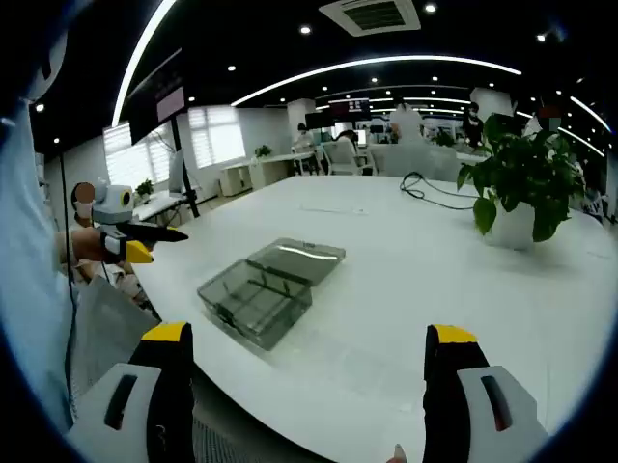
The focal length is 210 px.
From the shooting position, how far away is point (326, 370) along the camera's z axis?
0.663 ft

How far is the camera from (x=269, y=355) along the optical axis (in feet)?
0.754

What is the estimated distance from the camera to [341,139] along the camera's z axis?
84.28 inches

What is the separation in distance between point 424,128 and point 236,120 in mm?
4961

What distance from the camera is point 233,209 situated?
0.877 metres

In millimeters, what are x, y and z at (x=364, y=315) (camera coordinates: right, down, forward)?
(79, 116, 272)

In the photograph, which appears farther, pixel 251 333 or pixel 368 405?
pixel 251 333

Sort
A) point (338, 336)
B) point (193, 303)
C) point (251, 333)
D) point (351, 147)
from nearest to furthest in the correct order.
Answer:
point (251, 333) → point (338, 336) → point (193, 303) → point (351, 147)

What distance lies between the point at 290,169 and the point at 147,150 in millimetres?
3460

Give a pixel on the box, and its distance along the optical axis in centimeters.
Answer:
[256, 294], 34.4 centimeters

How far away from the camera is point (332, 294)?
32.5cm

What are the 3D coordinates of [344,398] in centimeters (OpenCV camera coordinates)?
(3.7, 17.5, 16.5)

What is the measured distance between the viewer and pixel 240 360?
224mm

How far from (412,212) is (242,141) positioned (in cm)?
570.4

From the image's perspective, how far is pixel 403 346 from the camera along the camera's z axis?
0.689 ft

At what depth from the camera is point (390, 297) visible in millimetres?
294

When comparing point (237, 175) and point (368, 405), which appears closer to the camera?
point (368, 405)

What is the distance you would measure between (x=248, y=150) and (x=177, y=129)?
4.934 metres
